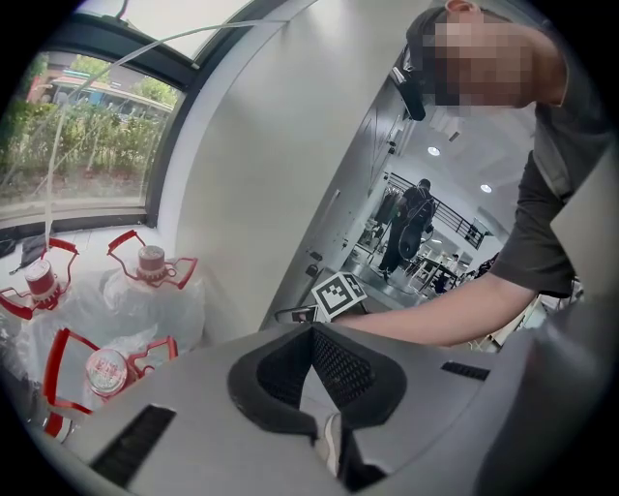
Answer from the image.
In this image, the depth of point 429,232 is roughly 200.4 cm.
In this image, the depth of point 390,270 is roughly 219.0 cm.
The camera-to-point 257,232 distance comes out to 26.7 cm.
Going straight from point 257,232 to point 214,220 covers 14.1 cm.
